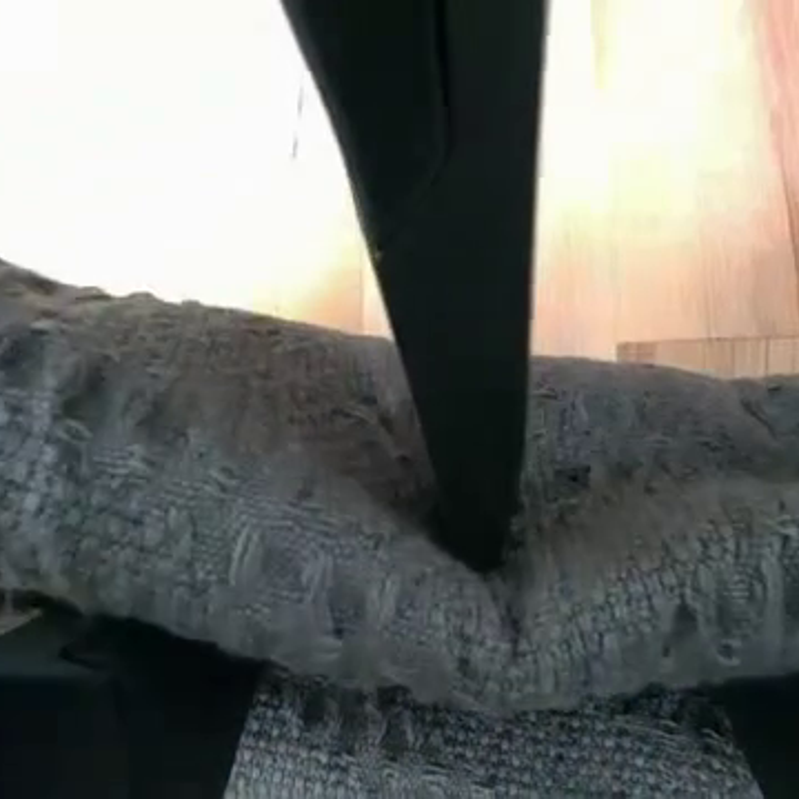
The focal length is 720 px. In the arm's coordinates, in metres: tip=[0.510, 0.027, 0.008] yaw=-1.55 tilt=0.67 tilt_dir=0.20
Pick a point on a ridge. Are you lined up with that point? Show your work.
Ridge: at (147, 511)
Where the gripper would land if lowered vertically: (485, 531)
Error right in the image ~ -0.026 m
Error up in the image ~ -0.005 m, ignoring height (the point only appears above the landing spot because of the viewpoint)
Image right, in the arm's axes = (cos(yaw), sin(yaw)) = (cos(-1.55), sin(-1.55)) = (0.021, -1.000)
Image up, in the arm's axes = (-sin(yaw), cos(yaw)) = (1.000, 0.021)
Move = error right * image right + error up * image up = -0.026 * (0.021, -1.000) + (-0.005) * (1.000, 0.021) = (-0.006, 0.026) m
Target = tip + move = (0.510, 0.027) + (-0.006, 0.026) = (0.504, 0.053) m
Distance to move = sqrt((-0.006)**2 + 0.026**2) = 0.027 m
Lined up (within 0.02 m)? 0.027 >= 0.02, so no
